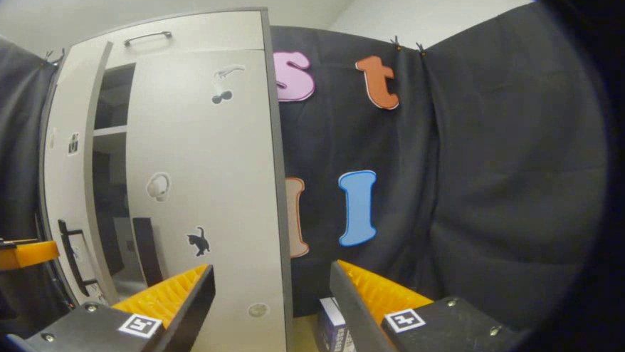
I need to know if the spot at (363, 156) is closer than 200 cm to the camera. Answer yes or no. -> yes
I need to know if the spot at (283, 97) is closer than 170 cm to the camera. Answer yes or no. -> yes
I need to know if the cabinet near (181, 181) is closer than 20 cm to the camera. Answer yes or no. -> no
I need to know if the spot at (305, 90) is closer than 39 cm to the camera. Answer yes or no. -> no
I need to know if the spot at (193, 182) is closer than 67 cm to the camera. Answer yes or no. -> yes
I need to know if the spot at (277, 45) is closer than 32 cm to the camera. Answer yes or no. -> no
